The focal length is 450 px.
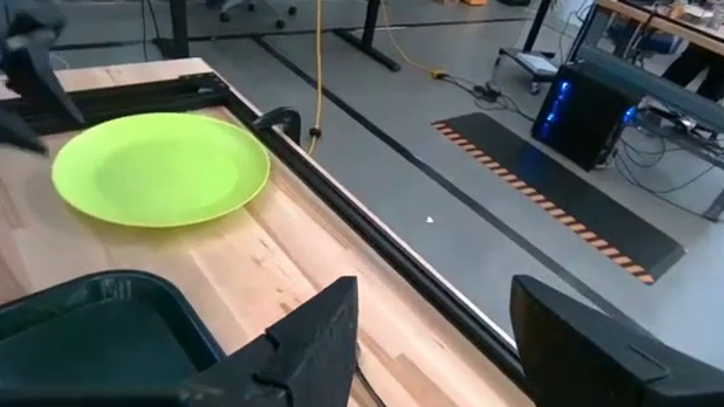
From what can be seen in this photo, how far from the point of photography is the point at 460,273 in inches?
72.15

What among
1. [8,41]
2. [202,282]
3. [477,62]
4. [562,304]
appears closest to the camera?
[562,304]

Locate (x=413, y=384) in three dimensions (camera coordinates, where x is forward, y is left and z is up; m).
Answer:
(0.422, -0.050, -0.175)

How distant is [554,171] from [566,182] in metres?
0.116

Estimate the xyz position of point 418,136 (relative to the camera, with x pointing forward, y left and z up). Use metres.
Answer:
(2.709, -0.352, 0.410)

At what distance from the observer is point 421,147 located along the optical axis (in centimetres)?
260.6

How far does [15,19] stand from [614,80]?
3069mm

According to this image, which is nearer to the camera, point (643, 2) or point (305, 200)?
point (305, 200)

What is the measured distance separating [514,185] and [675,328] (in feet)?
3.438

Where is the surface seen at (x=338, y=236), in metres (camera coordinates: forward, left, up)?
(0.567, 0.029, -0.042)

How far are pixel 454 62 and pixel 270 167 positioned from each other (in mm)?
3504

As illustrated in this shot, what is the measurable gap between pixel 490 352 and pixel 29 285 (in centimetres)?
45.6

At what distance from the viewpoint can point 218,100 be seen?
2.504 feet

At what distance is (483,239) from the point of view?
2.037 m

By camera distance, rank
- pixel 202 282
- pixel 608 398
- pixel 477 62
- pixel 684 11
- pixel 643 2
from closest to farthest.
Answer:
1. pixel 608 398
2. pixel 202 282
3. pixel 684 11
4. pixel 643 2
5. pixel 477 62

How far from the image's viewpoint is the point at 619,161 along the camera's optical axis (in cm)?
292.7

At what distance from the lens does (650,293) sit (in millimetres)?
1902

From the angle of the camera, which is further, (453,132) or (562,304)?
(453,132)

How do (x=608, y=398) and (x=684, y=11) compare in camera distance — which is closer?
(x=608, y=398)

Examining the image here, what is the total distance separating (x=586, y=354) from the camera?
6.8cm

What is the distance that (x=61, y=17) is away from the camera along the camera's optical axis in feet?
1.411

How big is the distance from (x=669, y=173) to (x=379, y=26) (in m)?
2.762

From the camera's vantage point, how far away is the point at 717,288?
2.001m
